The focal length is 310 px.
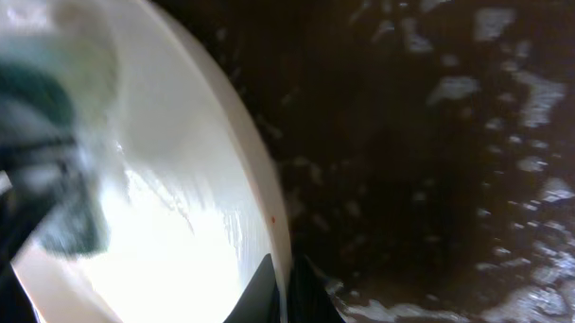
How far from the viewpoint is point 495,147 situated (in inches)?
2.44

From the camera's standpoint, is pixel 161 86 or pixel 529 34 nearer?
pixel 529 34

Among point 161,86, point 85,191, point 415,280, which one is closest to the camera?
point 415,280

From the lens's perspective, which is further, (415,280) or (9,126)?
(9,126)

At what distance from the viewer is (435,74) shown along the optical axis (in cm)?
6.4

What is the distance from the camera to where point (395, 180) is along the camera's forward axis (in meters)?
0.074

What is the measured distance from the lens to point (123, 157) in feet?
0.381

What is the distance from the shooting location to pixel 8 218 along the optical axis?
0.109 metres

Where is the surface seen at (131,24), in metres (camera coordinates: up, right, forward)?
(0.045, -0.051, 0.098)

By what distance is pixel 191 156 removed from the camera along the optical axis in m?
0.103

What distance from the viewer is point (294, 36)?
0.076 metres

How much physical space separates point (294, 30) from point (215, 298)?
97 mm

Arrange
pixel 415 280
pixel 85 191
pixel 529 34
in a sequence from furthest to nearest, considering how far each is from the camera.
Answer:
pixel 85 191, pixel 415 280, pixel 529 34

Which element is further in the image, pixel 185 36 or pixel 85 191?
pixel 85 191

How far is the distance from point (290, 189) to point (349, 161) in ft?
0.066

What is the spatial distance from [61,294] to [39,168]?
74 mm

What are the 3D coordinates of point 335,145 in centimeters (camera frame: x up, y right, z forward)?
(0.4, 1.2, 7.9)

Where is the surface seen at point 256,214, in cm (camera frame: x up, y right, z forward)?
(-1.7, -1.0, 9.6)

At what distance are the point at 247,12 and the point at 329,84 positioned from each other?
0.099 feet

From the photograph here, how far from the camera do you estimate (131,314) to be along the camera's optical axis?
0.466 feet

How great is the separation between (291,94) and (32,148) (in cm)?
10.3

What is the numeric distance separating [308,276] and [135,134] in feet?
0.261

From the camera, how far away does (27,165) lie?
109 mm
